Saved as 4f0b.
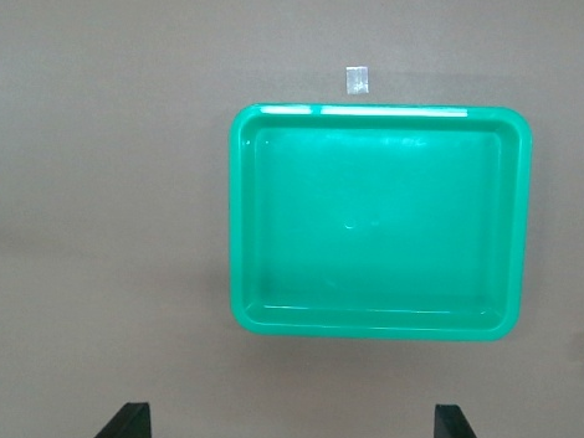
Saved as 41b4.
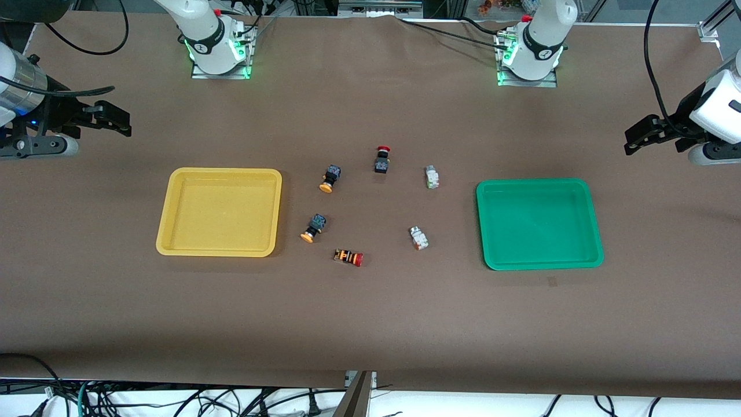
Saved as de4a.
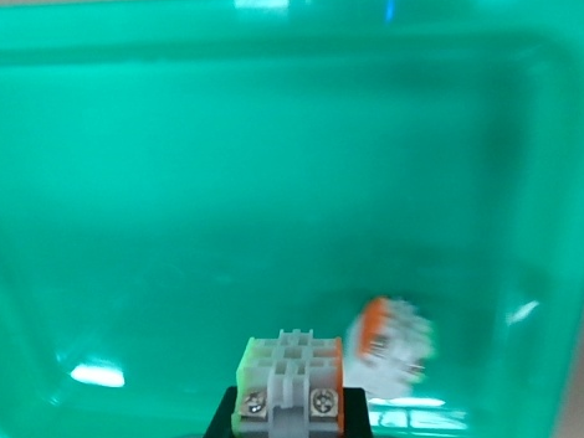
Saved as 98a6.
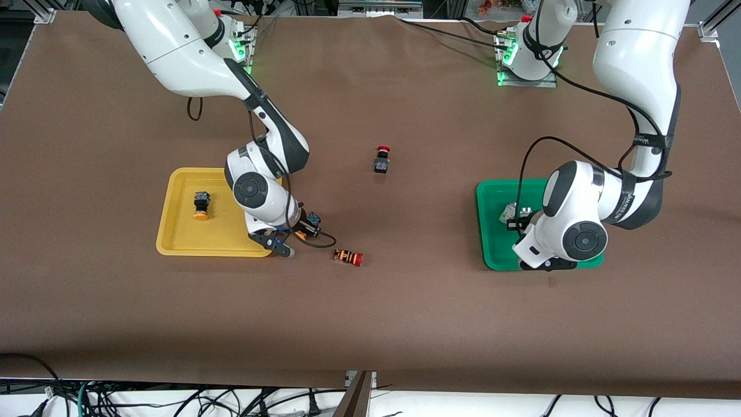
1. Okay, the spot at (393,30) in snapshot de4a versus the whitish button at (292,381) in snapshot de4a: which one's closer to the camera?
The whitish button at (292,381) in snapshot de4a.
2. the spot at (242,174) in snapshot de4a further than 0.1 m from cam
Yes.
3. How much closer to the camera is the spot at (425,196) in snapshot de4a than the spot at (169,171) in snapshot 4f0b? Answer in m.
0.370 m.
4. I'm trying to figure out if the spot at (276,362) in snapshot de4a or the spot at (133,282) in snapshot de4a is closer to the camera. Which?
The spot at (276,362) in snapshot de4a.
